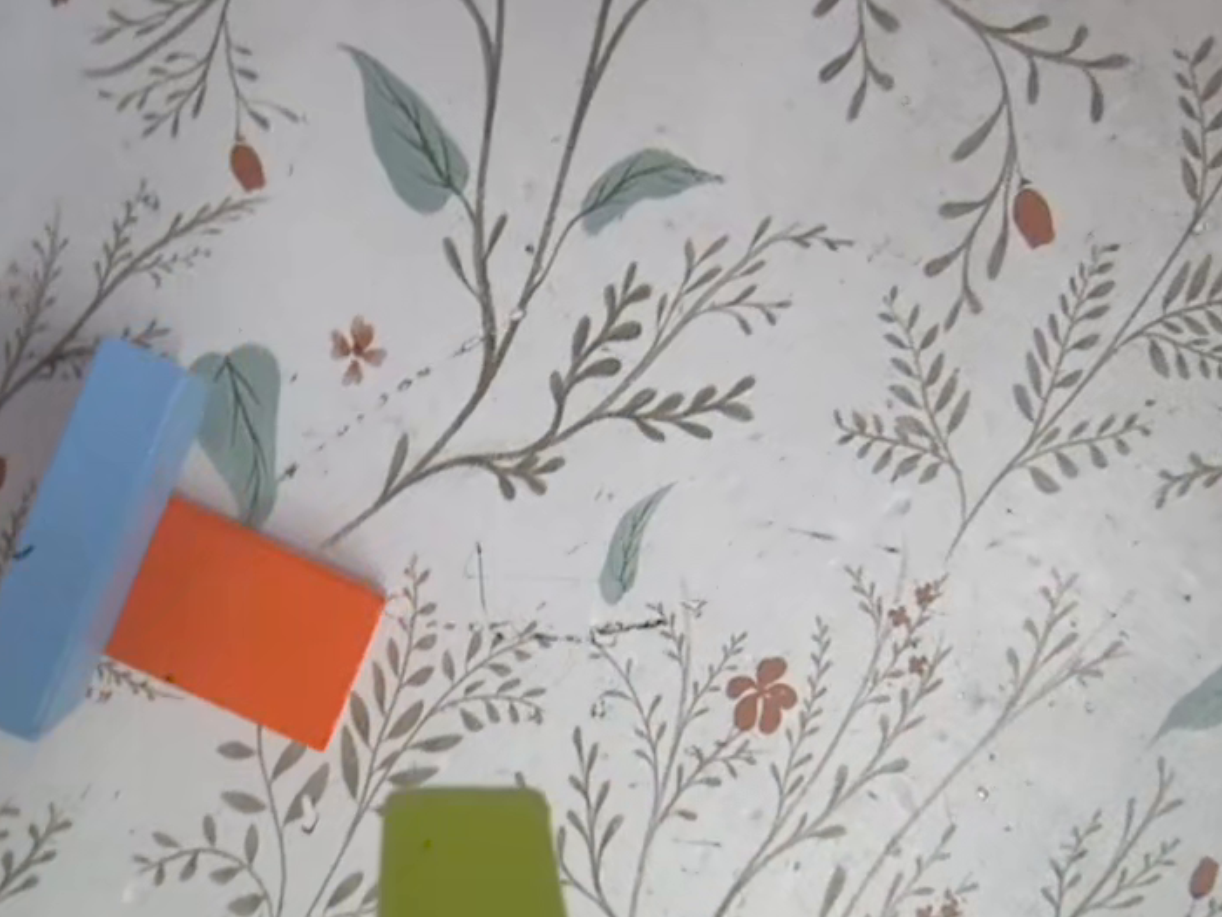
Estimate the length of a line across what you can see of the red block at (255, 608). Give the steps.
Physical span ≈ 3.1 cm
Edge pixels: (212, 705), (285, 545)
Span in the image = √((285 - 212)² + (705 - 545)²) = 176 px
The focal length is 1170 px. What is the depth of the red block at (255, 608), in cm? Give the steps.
Distance = focal length · physical span / span in the image = 1170 · 3.1 / 176 = 20.6 cm
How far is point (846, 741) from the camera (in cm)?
23.7
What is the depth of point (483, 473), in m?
0.229
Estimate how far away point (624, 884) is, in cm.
23.7
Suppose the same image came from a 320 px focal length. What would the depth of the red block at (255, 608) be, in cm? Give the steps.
Distance = focal length · physical span / span in the image = 320 · 3.1 / 176 = 5.6 cm
